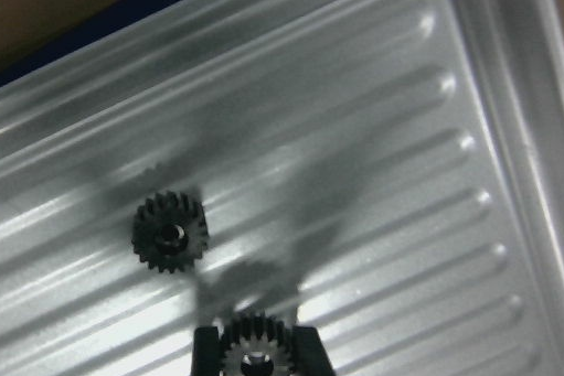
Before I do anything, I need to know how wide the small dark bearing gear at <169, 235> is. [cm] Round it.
About 2 cm across.
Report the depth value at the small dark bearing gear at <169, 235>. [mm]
Roughly 144 mm.
